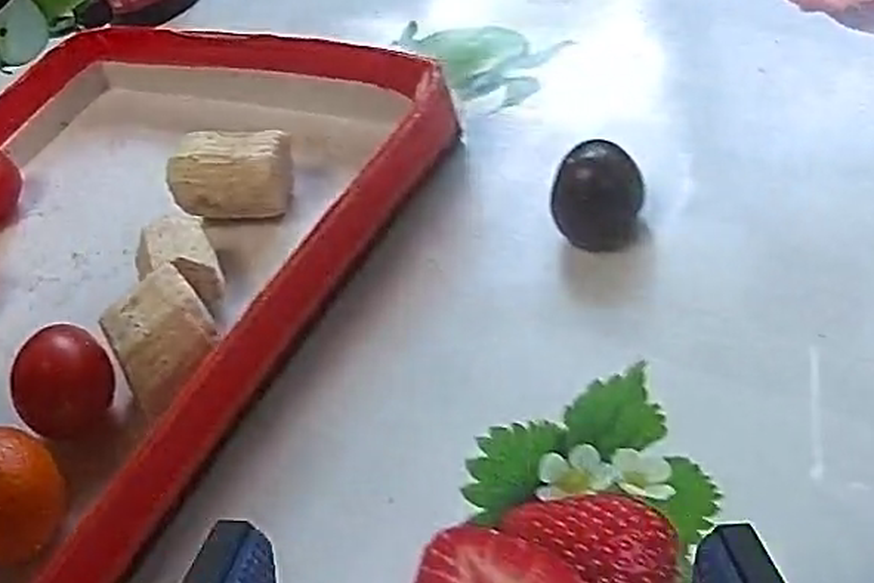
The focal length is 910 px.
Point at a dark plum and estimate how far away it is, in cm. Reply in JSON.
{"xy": [598, 194], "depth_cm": 23.7}
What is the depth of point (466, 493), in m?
0.208
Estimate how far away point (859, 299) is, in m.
0.218
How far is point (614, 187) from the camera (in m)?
0.237
